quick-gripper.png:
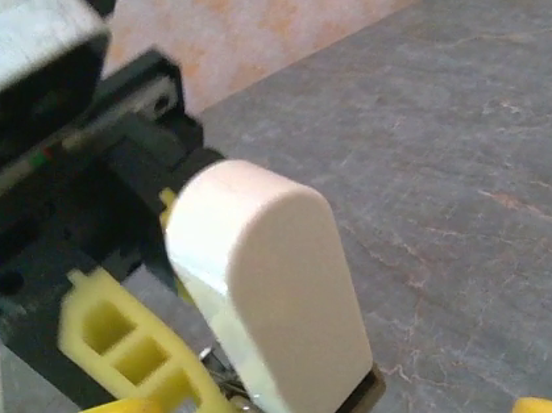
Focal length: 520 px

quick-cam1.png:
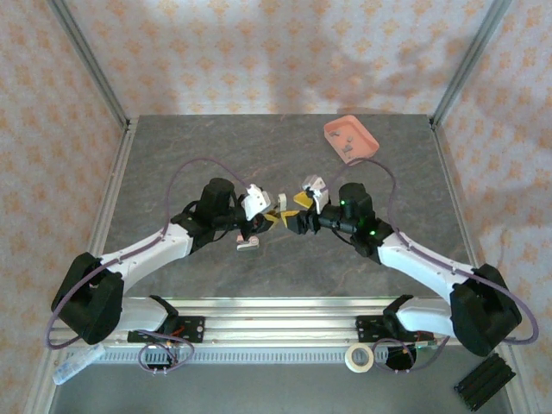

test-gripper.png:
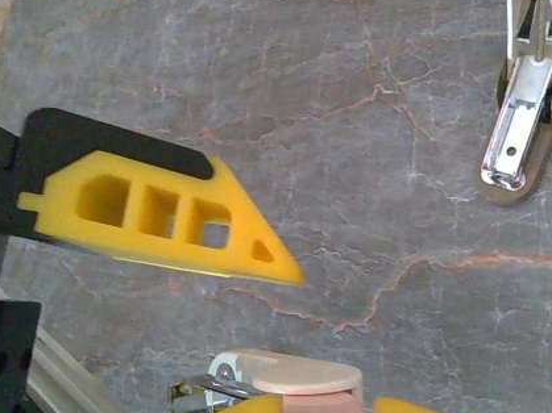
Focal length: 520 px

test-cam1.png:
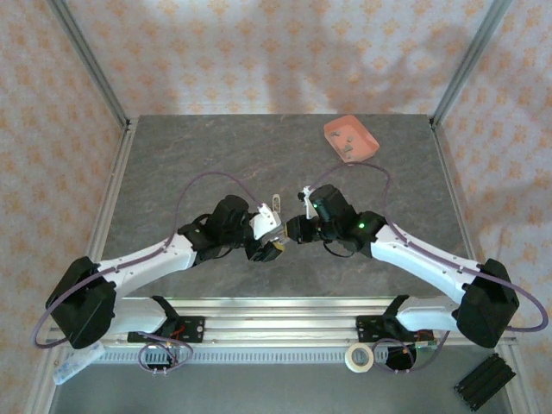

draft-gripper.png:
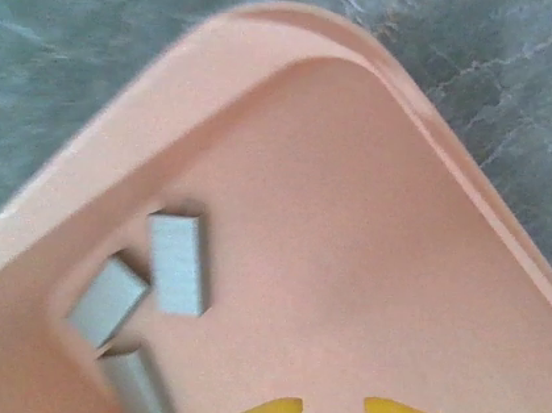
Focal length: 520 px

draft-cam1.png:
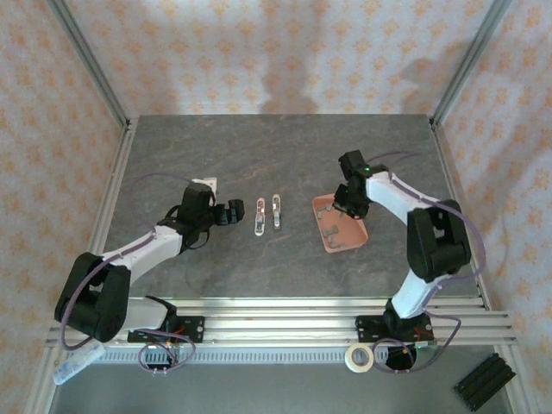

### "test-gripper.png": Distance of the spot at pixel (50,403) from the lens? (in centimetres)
39.0

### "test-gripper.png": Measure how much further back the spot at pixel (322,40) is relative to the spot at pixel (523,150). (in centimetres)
9.9

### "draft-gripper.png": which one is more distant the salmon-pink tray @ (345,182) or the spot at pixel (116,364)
spot at pixel (116,364)

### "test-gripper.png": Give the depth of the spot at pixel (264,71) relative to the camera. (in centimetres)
32.5

